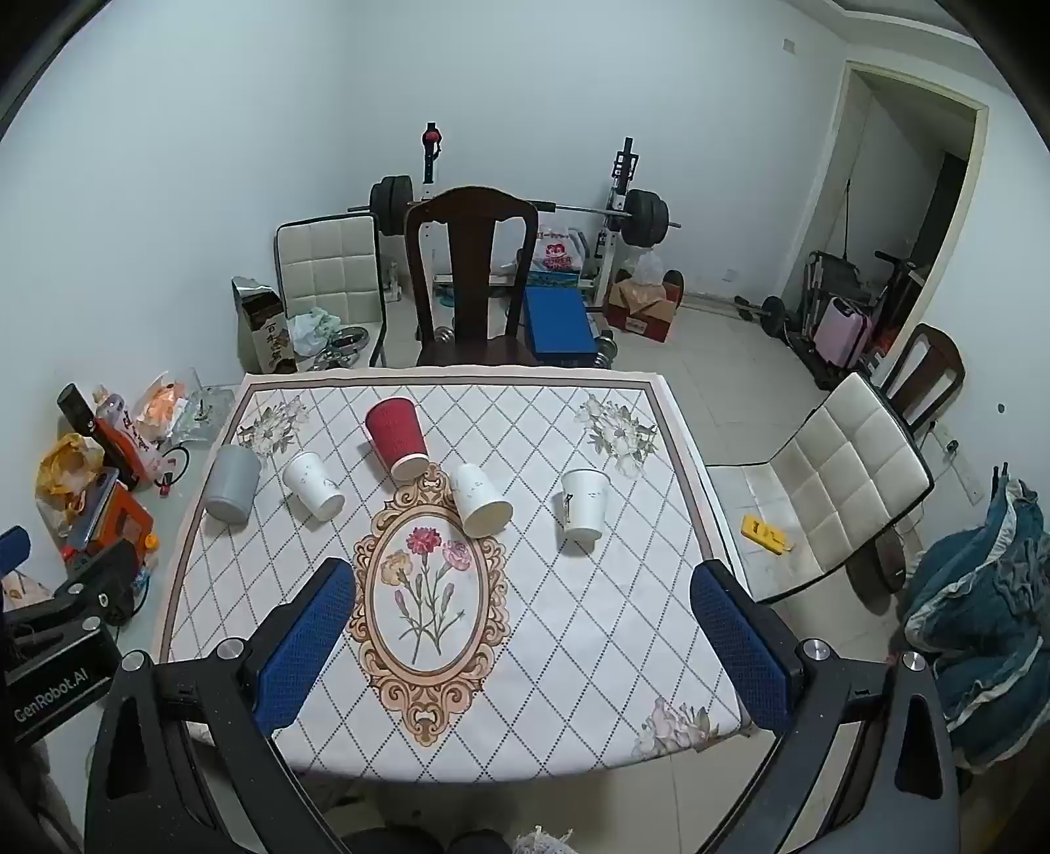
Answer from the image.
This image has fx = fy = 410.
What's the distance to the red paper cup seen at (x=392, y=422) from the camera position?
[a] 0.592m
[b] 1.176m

a

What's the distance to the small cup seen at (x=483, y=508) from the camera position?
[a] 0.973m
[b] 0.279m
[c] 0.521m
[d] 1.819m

c

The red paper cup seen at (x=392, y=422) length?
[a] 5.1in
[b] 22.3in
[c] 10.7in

a

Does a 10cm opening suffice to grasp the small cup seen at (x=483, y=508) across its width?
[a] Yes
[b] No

a

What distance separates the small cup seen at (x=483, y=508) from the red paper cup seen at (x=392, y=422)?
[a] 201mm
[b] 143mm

a

